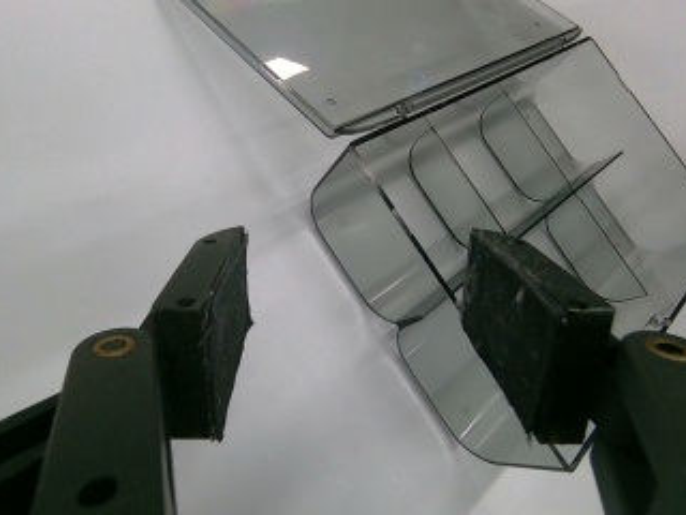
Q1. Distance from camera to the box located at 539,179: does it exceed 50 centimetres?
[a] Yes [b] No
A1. [b]

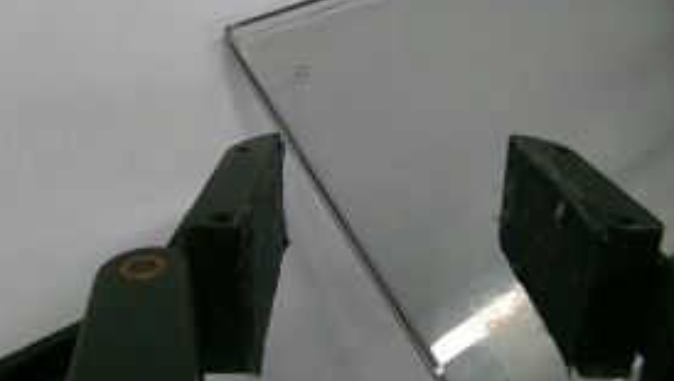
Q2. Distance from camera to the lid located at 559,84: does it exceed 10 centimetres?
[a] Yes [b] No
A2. [a]

